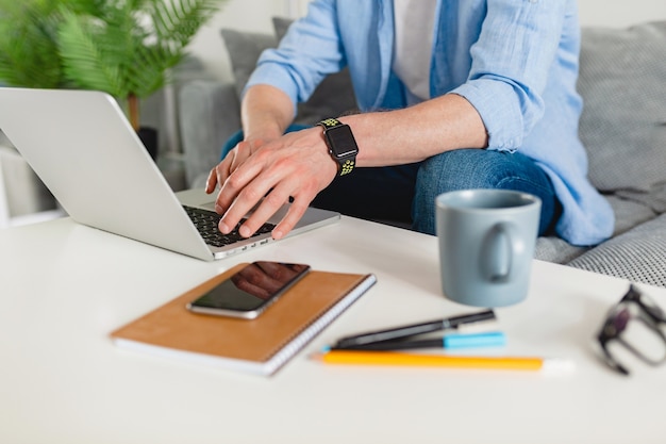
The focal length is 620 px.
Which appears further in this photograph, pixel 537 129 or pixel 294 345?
pixel 537 129

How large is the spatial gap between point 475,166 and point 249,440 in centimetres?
56

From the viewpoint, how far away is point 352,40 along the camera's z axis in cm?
125

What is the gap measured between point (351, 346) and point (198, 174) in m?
1.63

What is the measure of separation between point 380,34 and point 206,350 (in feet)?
2.86

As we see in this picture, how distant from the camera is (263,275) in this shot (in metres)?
0.58

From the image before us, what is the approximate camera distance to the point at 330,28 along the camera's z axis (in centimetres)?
128

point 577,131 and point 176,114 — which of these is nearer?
point 577,131

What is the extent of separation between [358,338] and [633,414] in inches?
7.4

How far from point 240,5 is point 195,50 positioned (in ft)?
1.03

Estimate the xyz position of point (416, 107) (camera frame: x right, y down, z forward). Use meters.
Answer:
(0.11, -0.16, 0.85)

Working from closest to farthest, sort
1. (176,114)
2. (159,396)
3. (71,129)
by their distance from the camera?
1. (159,396)
2. (71,129)
3. (176,114)

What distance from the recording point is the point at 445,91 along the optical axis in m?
1.13

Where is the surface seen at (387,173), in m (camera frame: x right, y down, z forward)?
(0.10, -0.09, 1.10)

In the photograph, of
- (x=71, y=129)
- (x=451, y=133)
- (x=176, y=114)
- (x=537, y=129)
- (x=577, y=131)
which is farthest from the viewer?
(x=176, y=114)

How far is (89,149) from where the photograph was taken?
657 mm

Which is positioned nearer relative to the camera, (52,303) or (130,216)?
(52,303)

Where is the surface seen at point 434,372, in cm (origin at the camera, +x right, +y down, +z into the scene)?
(7, 11, 44)

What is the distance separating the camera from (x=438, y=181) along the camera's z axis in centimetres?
84

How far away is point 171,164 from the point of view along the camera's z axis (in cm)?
252

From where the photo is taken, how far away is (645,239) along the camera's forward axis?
1.00 metres

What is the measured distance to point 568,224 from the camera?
1056 mm

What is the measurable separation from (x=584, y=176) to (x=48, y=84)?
1.80 meters
